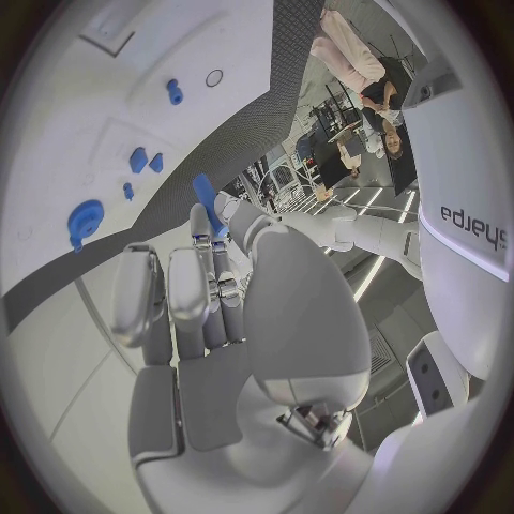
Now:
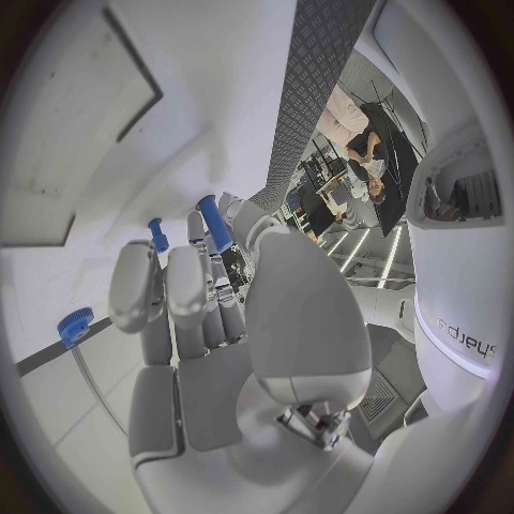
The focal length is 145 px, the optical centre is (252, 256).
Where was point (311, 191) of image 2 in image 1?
[323, 140]
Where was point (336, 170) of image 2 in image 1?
[350, 119]
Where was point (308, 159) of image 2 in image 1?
[321, 105]
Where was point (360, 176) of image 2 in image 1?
[375, 126]
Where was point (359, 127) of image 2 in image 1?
[375, 76]
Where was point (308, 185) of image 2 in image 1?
[320, 133]
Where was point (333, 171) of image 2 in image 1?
[347, 120]
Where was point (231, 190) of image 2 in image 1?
[237, 80]
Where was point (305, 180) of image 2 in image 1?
[317, 127]
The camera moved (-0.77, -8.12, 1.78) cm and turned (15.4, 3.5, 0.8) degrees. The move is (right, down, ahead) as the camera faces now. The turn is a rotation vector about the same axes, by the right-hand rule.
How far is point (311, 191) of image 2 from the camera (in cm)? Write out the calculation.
Same point in image 1: (323, 140)
Lens distortion: too large to triangulate
Depth by eye ≈ 249.7 cm
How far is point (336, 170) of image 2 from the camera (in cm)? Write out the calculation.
Same point in image 1: (350, 119)
Lens distortion: too large to triangulate
Depth by eye ≈ 218.8 cm
